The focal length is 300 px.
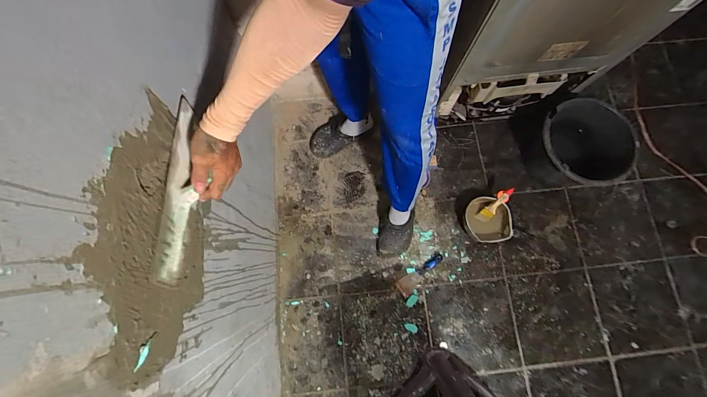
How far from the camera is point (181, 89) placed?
1.668ft

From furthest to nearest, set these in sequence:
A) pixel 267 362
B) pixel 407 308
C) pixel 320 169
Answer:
pixel 320 169 → pixel 407 308 → pixel 267 362

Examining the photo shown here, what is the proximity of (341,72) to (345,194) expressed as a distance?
0.469 m

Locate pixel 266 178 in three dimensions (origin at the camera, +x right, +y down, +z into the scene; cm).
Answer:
(-29.9, -6.8, 103.0)

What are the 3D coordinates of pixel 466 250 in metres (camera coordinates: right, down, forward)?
(0.427, 0.195, 1.129)

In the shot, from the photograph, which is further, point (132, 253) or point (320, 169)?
point (320, 169)

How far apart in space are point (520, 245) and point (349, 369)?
76.9cm

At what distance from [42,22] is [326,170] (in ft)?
3.035

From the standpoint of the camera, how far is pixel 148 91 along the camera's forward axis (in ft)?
1.402

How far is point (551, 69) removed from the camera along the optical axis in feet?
2.964

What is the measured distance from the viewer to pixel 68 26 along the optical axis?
307 millimetres

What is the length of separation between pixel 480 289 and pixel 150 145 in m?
1.081

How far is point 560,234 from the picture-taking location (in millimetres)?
1112

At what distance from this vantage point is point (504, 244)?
113.2cm

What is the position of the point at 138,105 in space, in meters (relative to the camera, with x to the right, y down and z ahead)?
(-0.290, -0.125, 0.405)

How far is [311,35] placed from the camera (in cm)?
34.6

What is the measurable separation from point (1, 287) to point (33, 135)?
0.417ft

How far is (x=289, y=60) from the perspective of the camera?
1.229 feet

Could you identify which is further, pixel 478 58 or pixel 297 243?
pixel 297 243

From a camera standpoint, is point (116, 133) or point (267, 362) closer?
point (116, 133)

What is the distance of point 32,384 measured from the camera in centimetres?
24.5

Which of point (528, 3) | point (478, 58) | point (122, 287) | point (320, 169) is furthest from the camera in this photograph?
point (320, 169)

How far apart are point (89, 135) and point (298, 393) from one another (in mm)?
1010
